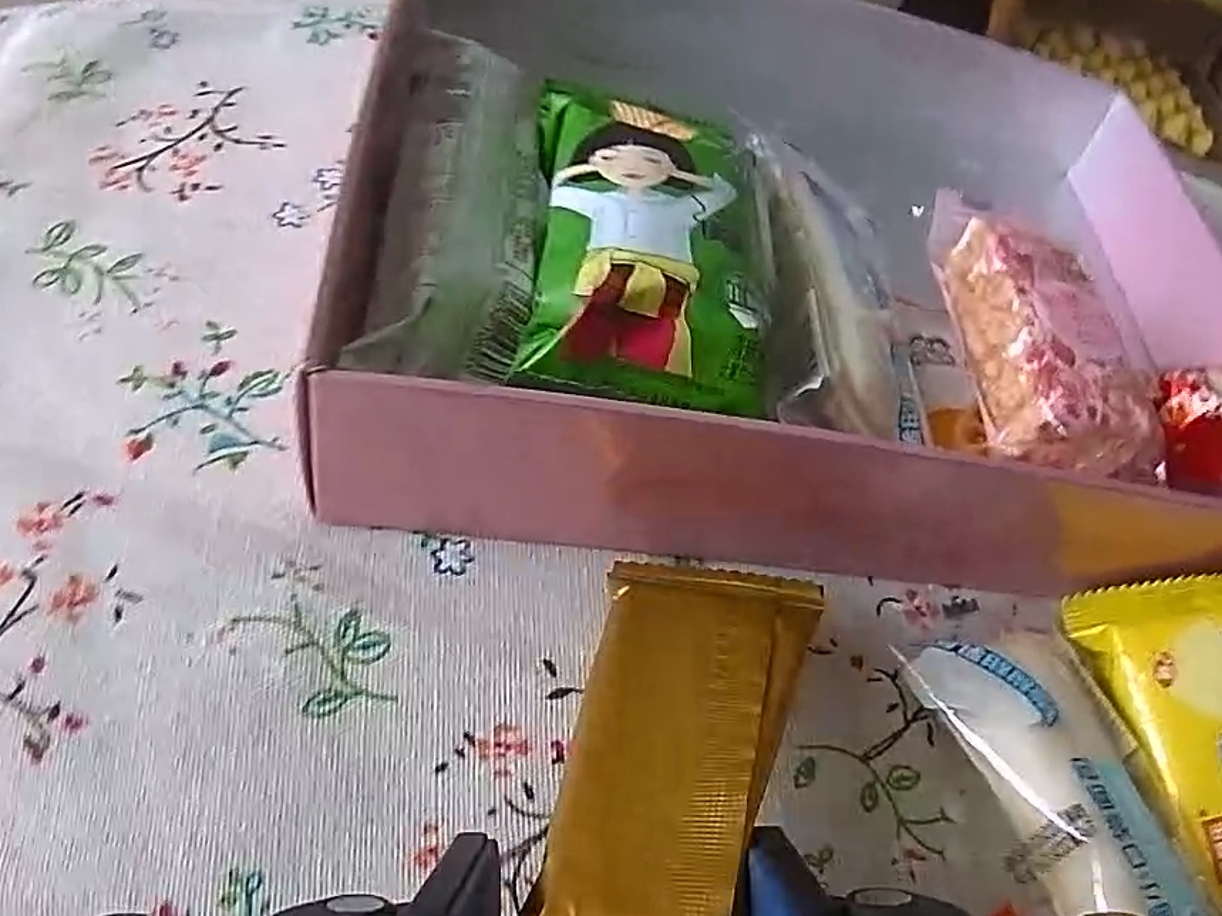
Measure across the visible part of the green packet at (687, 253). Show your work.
Physical size ~ 4.8 cm
Edges: (543, 237), (770, 263)
Size in the image = sqrt((770 - 543)**2 + (263 - 237)**2) = 228 px
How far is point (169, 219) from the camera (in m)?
0.245
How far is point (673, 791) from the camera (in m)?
0.135
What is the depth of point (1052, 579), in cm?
23.5
